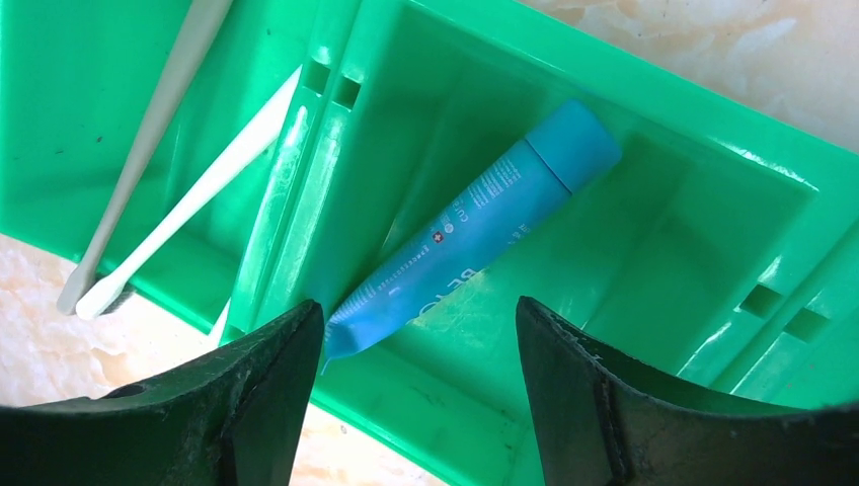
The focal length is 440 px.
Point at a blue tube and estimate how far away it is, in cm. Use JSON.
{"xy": [567, 151], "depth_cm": 14.7}
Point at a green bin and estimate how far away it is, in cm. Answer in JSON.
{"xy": [693, 258], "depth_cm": 16.3}
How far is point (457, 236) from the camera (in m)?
0.16
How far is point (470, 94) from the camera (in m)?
0.17
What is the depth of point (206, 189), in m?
0.18
